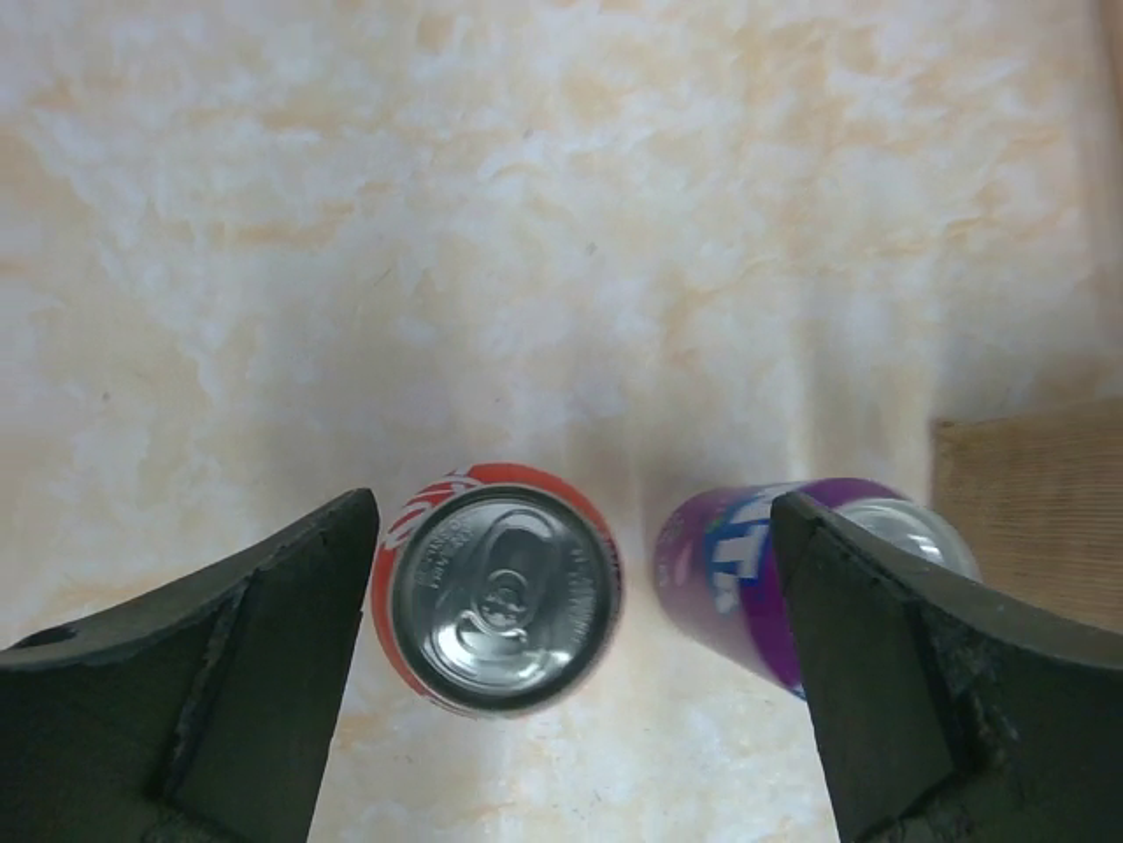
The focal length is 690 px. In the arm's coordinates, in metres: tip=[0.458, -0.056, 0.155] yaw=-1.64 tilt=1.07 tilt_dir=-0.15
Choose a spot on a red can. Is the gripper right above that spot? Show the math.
Red can: at (497, 592)
Going straight down, the gripper lands at: (563, 516)
Offset right in the picture ≈ -0.016 m
Offset up in the picture ≈ -0.018 m
Picture right, in the arm's axes = (cos(yaw), sin(yaw)) = (cos(-1.64), sin(-1.64)) = (-0.069, -0.998)
Picture up, in the arm's axes = (-sin(yaw), cos(yaw)) = (0.998, -0.069)
Move = offset right × picture right + offset up × picture up = -0.016 × (-0.069, -0.998) + (-0.018) × (0.998, -0.069) = (-0.017, 0.017) m
Goal = tip + move = (0.458, -0.056) + (-0.017, 0.017) = (0.441, -0.039) m
Distance to move = √((-0.017)² + 0.017²) = 0.024 m
Lined up (within 0.02 m)? 0.024 ≥ 0.02, so no
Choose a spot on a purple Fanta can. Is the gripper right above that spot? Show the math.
Purple Fanta can: at (715, 561)
Going straight down, the gripper lands at: (563, 516)
Offset right in the picture ≈ 0.052 m
Offset up in the picture ≈ -0.010 m
Picture right, in the arm's axes = (cos(yaw), sin(yaw)) = (cos(-1.64), sin(-1.64)) = (-0.069, -0.998)
Picture up, in the arm's axes = (-sin(yaw), cos(yaw)) = (0.998, -0.069)
Move = offset right × picture right + offset up × picture up = 0.052 × (-0.069, -0.998) + (-0.010) × (0.998, -0.069) = (-0.014, -0.051) m
Goal = tip + move = (0.458, -0.056) + (-0.014, -0.051) = (0.444, -0.107) m
Distance to move = √((-0.014)² + (-0.051)²) = 0.053 m
Lined up (within 0.02 m)? 0.053 ≥ 0.02, so no
